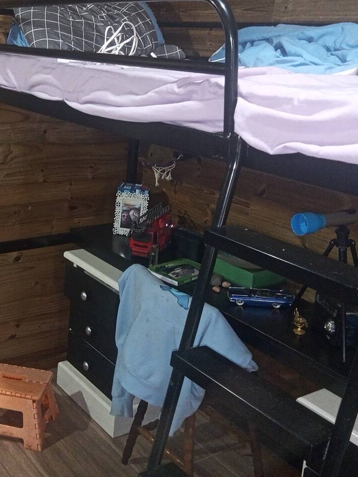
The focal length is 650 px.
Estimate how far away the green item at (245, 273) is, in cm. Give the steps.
Edges: (217, 256), (282, 283)
True size ≈ 27.9 cm
Apparent size = √((282 - 217)² + (283 - 256)²) = 70 px
Depth = focal length · true size / apparent size = 650 · 27.9 / 70 = 259.1 cm
